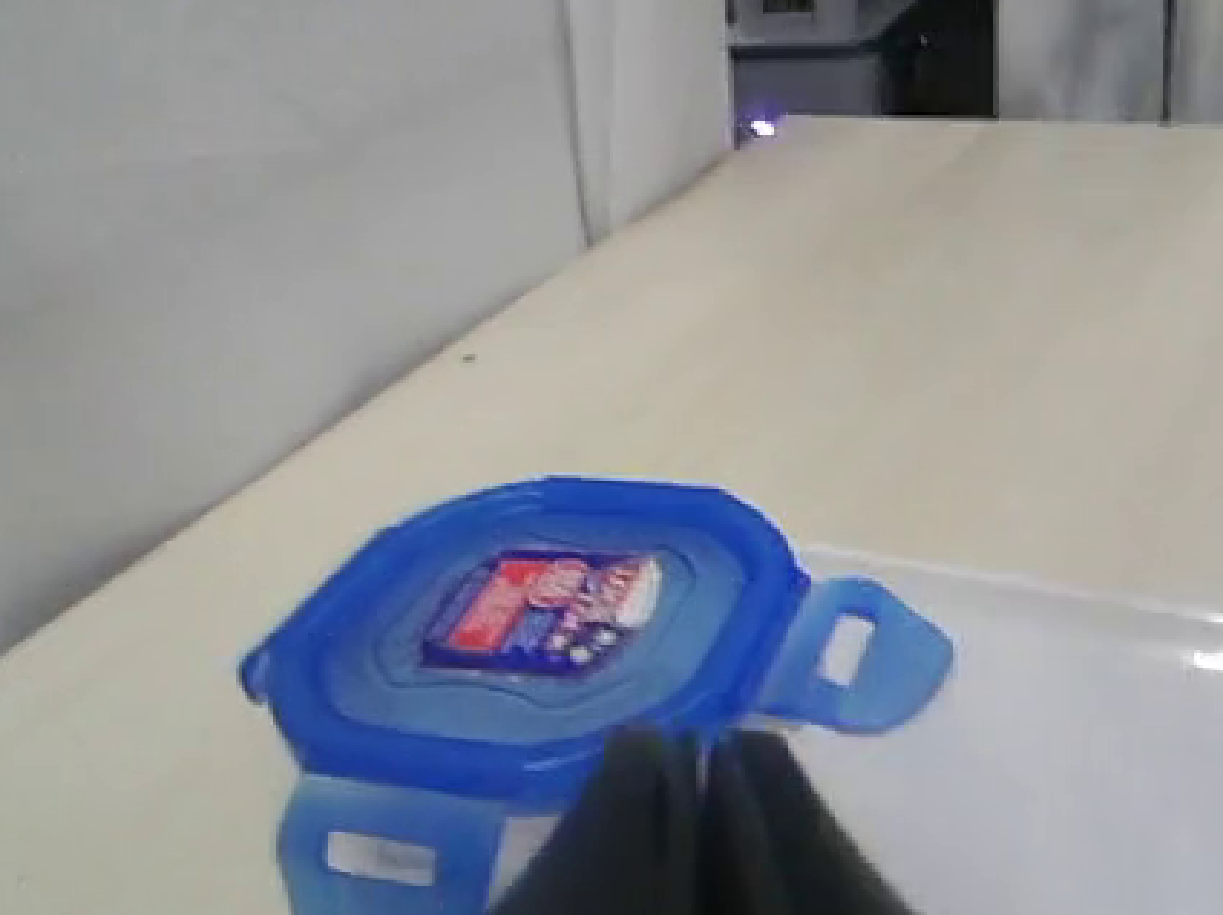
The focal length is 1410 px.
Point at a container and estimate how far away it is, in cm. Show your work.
Location: (447, 686)
Endpoints: (285, 814), (790, 551)
Span in pixels = √((790 − 285)² + (814 − 551)²) = 569 px
Actual span ≈ 8.9 cm
Distance = focal length × actual span / span in pixels = 1410 × 8.9 / 569 = 22.1 cm
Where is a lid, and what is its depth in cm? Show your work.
Location: (530, 617)
Endpoints: (289, 740), (779, 533)
Span in pixels = √((779 − 289)² + (740 − 533)²) = 532 px
Actual span ≈ 8.6 cm
Distance = focal length × actual span / span in pixels = 1410 × 8.6 / 532 = 22.8 cm
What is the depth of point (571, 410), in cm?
68.7
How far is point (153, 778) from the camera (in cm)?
48.3
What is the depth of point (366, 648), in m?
0.23
